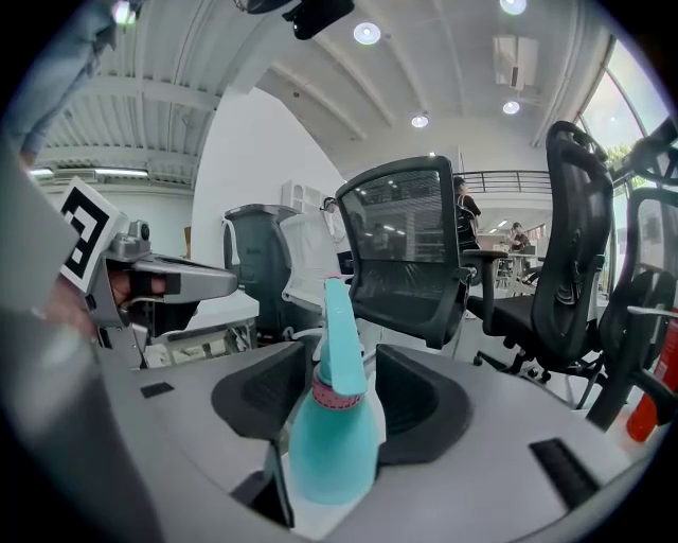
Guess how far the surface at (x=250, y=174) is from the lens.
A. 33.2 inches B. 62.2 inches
B. 62.2 inches
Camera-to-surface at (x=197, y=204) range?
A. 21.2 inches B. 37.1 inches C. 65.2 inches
B. 37.1 inches
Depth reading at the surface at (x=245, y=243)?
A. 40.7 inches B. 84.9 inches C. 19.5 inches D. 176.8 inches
A. 40.7 inches
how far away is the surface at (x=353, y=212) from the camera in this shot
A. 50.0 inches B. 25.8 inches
B. 25.8 inches
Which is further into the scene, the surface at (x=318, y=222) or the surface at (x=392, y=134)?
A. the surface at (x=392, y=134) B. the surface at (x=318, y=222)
A. the surface at (x=392, y=134)
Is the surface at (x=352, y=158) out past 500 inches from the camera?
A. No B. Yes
A. No
